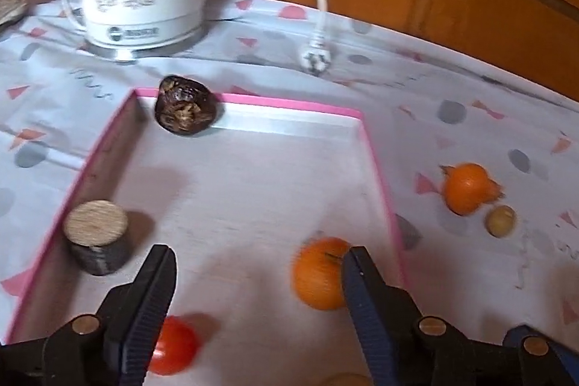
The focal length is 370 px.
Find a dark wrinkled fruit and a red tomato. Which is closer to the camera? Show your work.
Dark wrinkled fruit: at (185, 104), depth ≈ 27.1 cm
Red tomato: at (173, 345), depth ≈ 14.1 cm
Compare the depths: 14.1 < 27.1
Closer: red tomato
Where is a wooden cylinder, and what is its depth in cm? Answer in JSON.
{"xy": [97, 234], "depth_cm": 17.6}
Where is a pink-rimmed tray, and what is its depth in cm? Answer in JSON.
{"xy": [367, 158], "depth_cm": 25.3}
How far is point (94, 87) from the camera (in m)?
0.324
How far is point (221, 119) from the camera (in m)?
0.294
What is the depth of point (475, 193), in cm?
24.0
